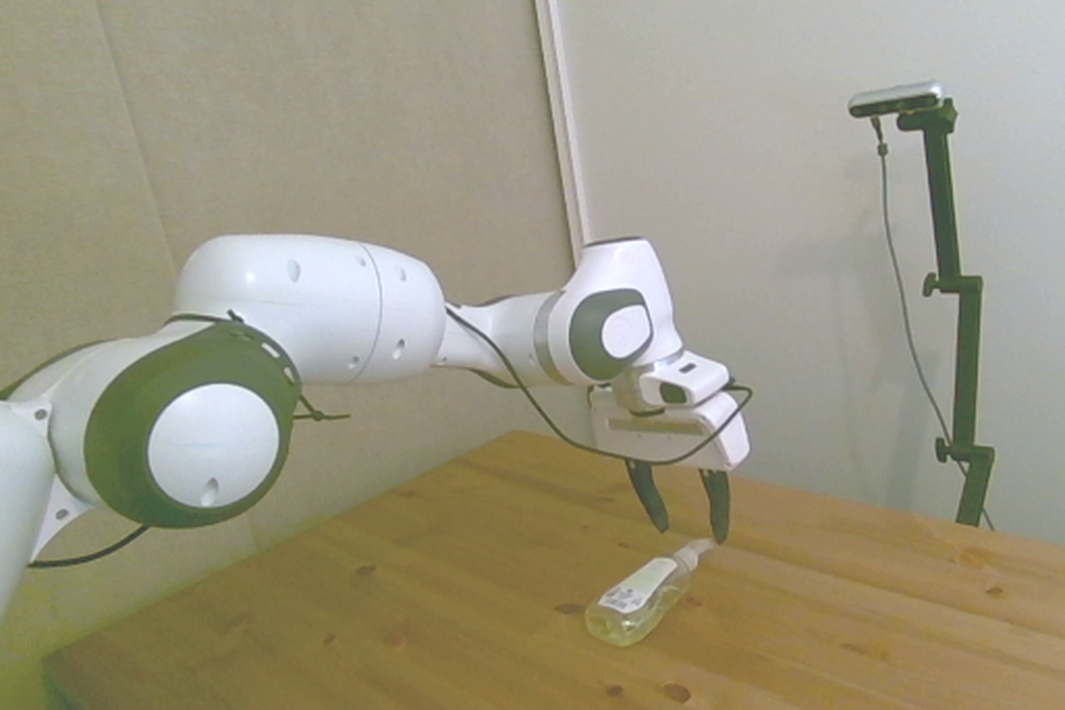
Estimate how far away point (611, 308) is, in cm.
77.2
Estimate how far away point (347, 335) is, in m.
0.57
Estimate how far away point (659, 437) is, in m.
0.90
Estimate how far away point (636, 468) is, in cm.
95.0
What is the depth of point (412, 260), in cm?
62.2
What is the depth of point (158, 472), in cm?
43.1
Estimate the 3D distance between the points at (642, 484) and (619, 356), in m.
0.23
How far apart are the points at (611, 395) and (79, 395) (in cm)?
56.1
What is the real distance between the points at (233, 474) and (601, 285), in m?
0.41
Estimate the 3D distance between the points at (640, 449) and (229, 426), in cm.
52.9
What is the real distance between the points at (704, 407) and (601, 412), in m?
0.16
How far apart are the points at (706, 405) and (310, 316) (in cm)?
41.3
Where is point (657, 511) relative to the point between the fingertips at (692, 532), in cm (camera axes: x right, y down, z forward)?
-4.0, -2.0, 1.7
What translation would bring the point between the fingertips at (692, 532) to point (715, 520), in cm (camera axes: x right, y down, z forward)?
2.2, -2.5, -4.8
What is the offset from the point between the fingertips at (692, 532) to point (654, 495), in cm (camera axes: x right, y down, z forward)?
-4.2, -4.0, 1.5
